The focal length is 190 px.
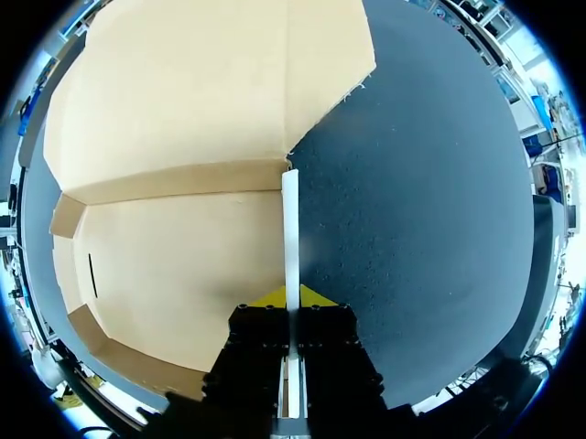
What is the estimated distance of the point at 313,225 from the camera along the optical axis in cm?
11.2

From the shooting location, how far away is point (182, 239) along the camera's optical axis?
10.1cm

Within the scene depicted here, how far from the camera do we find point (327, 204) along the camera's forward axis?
112 millimetres

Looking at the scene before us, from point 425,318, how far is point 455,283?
0.042 m

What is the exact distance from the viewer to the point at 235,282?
0.348 feet

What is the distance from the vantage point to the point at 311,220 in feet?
0.366

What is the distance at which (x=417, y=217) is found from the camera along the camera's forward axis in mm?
115

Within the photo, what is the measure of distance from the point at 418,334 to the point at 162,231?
20.5 cm

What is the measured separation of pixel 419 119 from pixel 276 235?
14.6 cm

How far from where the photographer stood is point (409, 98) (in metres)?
0.119

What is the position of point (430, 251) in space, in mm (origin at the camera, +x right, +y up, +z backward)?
(100, -24, -115)

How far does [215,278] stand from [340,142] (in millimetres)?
115

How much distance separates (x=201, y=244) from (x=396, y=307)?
0.136 metres

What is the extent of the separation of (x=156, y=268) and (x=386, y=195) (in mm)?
159

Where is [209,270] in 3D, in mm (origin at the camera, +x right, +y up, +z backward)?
(-51, -30, -105)

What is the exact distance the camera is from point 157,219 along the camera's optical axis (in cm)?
9.9

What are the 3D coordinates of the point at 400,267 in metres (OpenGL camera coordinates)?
(0.071, -0.032, -0.114)

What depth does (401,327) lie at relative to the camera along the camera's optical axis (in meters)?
0.113
